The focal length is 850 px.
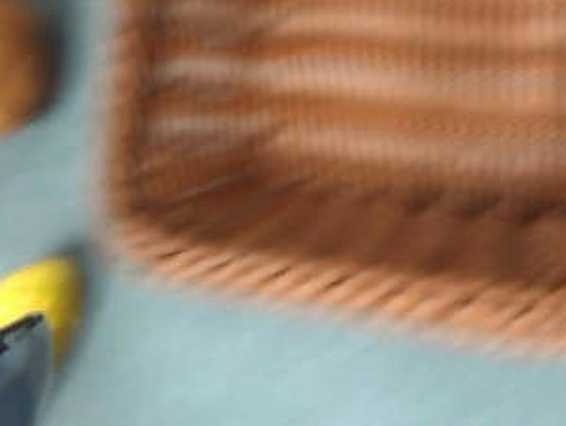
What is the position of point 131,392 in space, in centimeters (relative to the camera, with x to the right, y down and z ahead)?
(-6.3, 7.5, 37.2)

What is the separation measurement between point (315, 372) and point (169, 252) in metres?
0.082

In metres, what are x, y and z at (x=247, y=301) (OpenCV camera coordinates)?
(-0.014, 0.035, 0.343)

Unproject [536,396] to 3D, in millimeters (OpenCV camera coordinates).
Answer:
(87, 63, 290)

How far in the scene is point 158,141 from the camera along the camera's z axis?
11.59 inches

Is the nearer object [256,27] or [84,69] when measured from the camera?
[256,27]

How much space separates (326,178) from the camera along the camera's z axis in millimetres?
318

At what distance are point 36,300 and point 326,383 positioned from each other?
124mm

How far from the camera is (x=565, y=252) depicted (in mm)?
255

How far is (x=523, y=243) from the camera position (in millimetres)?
266

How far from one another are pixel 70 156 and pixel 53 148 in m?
0.010

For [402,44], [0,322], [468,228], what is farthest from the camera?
[0,322]

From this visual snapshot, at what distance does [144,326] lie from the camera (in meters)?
0.368

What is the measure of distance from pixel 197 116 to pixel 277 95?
3.7cm

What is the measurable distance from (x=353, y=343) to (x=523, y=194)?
87 millimetres

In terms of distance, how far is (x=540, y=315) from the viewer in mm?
233

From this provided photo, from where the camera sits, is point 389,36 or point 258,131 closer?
point 389,36

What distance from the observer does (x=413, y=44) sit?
0.977 feet

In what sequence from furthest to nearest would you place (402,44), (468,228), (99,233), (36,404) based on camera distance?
(99,233) > (402,44) > (468,228) > (36,404)

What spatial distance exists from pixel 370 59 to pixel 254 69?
4.6cm

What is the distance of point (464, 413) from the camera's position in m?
0.302

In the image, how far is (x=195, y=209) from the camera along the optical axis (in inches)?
11.86

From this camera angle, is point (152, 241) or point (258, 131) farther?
point (258, 131)
